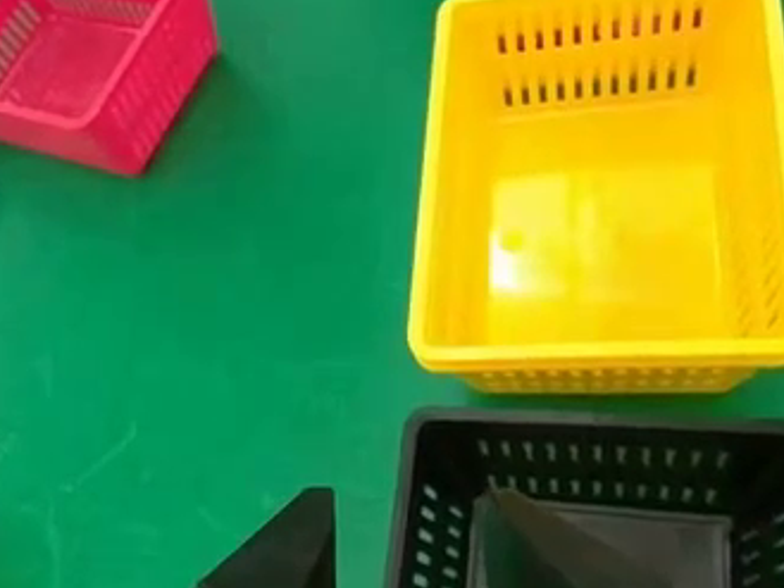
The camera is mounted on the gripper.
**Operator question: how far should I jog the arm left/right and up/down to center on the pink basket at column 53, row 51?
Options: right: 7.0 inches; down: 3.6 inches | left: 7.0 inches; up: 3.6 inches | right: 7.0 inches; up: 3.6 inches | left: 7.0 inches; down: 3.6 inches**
left: 7.0 inches; up: 3.6 inches

